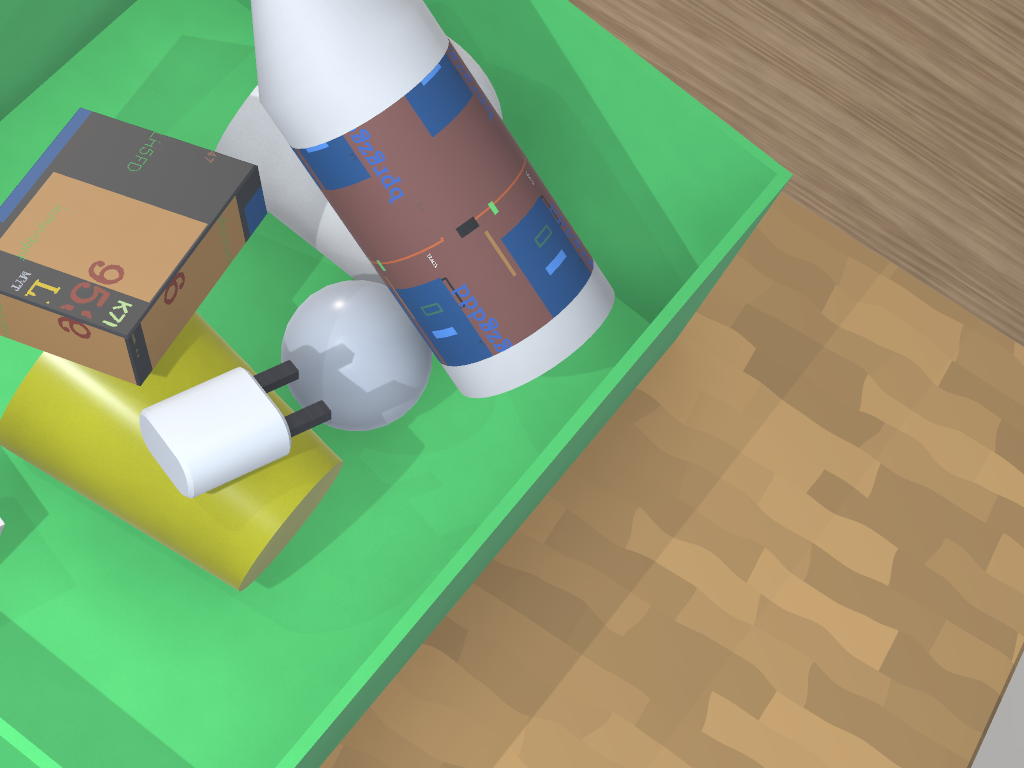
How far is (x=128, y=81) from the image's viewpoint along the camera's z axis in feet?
3.974

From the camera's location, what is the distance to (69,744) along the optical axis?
1.058m

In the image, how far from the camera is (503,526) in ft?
3.465

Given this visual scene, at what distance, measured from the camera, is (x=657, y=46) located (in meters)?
2.548

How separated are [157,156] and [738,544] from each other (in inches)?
11.44

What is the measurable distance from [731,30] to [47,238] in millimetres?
1605

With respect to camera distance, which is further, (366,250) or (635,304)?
(635,304)

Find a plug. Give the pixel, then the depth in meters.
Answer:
(225, 428), 1.028 meters

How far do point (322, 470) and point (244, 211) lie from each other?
94 millimetres

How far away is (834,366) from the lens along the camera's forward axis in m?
1.259

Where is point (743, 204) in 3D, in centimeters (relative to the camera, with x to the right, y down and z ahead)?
(8.8, -6.8, 116.1)

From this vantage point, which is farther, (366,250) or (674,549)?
(674,549)

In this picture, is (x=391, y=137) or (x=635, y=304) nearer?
(x=391, y=137)

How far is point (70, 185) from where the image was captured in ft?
3.453

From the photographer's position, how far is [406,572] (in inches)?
44.80

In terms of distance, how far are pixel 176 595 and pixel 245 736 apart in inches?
2.32

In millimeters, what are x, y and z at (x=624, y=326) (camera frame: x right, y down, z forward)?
(45, -23, 1230)

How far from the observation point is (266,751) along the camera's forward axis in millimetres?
1081
